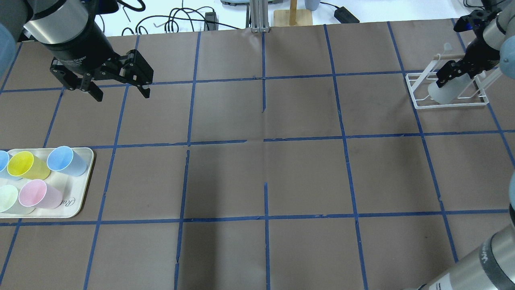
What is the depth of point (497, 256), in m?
0.311
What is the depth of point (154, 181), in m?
0.849
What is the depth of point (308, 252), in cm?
74.2
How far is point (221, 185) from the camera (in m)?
0.831
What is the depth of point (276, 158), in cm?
85.8
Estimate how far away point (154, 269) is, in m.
0.744
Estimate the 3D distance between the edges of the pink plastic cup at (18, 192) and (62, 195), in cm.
9.9
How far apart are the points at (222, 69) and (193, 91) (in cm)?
13.3
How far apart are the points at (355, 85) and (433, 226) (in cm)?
48.5
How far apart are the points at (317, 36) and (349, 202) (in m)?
0.616
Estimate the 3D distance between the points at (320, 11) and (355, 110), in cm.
54.6
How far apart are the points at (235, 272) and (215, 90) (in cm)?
58.1
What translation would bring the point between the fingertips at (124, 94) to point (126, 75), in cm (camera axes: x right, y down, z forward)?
3.6, -2.2, -6.5
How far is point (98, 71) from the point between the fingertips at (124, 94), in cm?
8.8
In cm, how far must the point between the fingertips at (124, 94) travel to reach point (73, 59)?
14.6
